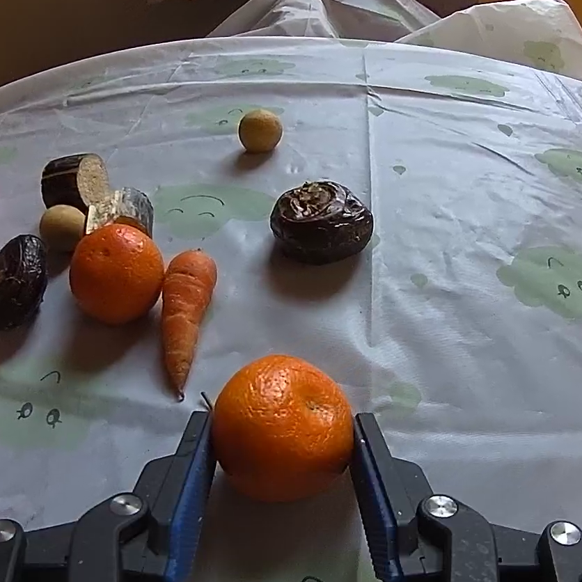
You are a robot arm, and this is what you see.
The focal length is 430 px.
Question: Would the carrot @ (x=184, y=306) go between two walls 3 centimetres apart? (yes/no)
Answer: yes

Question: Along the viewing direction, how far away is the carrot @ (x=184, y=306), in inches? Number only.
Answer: 6.1

